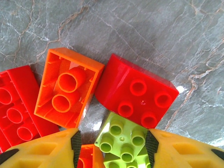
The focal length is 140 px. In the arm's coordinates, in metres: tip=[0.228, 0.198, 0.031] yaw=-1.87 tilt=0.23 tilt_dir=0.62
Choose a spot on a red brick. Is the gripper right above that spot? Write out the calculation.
Red brick: pixel (136, 92)
Going straight down, the gripper lands at: (114, 134)
Error right in the picture ≈ 0.013 m
Error up in the picture ≈ 0.032 m
Picture right, in the arm's axes = (cos(yaw), sin(yaw)) = (cos(-1.87), sin(-1.87)) = (-0.295, -0.956)
Picture up, in the arm's axes = (-sin(yaw), cos(yaw)) = (0.956, -0.295)
Move = error right * picture right + error up * picture up = 0.013 * (-0.295, -0.956) + 0.032 * (0.956, -0.295) = (0.027, -0.022) m
Goal = tip + move = (0.228, 0.198) + (0.027, -0.022) = (0.255, 0.176) m
Distance to move = sqrt(0.027^2 + (-0.022)^2) = 0.035 m
Lined up (within 0.02 m)? 0.035 >= 0.02, so no
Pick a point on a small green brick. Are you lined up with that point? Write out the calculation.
Small green brick: pixel (124, 140)
Going straight down, the gripper lands at: (114, 134)
Error right in the picture ≈ 0.007 m
Error up in the picture ≈ -0.006 m
Picture right, in the arm's axes = (cos(yaw), sin(yaw)) = (cos(-1.87), sin(-1.87)) = (-0.295, -0.956)
Picture up, in the arm's axes = (-sin(yaw), cos(yaw)) = (0.956, -0.295)
Move = error right * picture right + error up * picture up = 0.007 * (-0.295, -0.956) + (-0.006) * (0.956, -0.295) = (-0.008, -0.005) m
Goal = tip + move = (0.228, 0.198) + (-0.008, -0.005) = (0.220, 0.193) m
Distance to move = sqrt((-0.008)^2 + (-0.005)^2) = 0.009 m
Lined up (within 0.02 m)? 0.009 < 0.02, so yes
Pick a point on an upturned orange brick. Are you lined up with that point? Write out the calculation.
Upturned orange brick: pixel (68, 88)
Going straight down, the gripper lands at: (114, 134)
Error right in the picture ≈ -0.030 m
Error up in the picture ≈ 0.032 m
Picture right, in the arm's axes = (cos(yaw), sin(yaw)) = (cos(-1.87), sin(-1.87)) = (-0.295, -0.956)
Picture up, in the arm's axes = (-sin(yaw), cos(yaw)) = (0.956, -0.295)
Move = error right * picture right + error up * picture up = -0.030 * (-0.295, -0.956) + 0.032 * (0.956, -0.295) = (0.039, 0.019) m
Goal = tip + move = (0.228, 0.198) + (0.039, 0.019) = (0.267, 0.217) m
Distance to move = sqrt(0.039^2 + 0.019^2) = 0.043 m
Lined up (within 0.02 m)? 0.043 >= 0.02, so no
